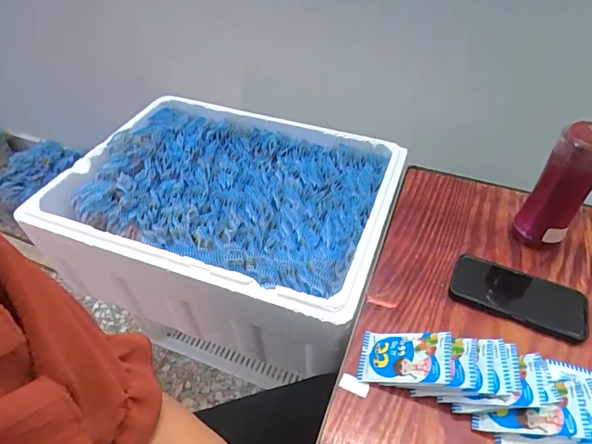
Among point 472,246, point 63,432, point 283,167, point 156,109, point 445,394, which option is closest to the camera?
point 63,432

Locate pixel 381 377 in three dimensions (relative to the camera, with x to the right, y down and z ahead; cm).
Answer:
(9.7, 17.6, 42.9)

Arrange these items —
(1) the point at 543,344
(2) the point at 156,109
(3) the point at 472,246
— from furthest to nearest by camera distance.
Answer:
(2) the point at 156,109 > (3) the point at 472,246 > (1) the point at 543,344

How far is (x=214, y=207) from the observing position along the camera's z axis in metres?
0.69

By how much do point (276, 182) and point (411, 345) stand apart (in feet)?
1.29

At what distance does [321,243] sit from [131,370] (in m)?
0.38

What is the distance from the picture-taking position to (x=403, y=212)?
2.105 ft

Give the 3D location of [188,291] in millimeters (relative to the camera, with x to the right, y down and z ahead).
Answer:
(-160, 104, 577)

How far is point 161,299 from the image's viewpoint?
25.14 inches

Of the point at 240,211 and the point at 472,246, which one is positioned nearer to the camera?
the point at 472,246

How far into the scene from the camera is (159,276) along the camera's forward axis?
0.57 meters

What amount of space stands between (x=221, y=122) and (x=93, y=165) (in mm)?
269

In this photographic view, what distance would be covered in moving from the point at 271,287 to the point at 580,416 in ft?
1.23

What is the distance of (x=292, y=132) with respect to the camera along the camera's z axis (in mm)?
793

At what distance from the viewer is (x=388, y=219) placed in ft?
2.04

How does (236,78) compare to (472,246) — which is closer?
(472,246)

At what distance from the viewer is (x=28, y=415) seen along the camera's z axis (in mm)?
182

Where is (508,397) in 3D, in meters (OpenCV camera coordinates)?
(0.217, 0.179, 0.382)

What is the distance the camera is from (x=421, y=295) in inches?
20.52

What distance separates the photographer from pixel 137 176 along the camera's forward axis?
0.73 metres

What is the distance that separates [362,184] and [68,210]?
51.5 centimetres

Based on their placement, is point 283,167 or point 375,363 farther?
point 283,167

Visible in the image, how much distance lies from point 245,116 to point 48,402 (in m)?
0.70
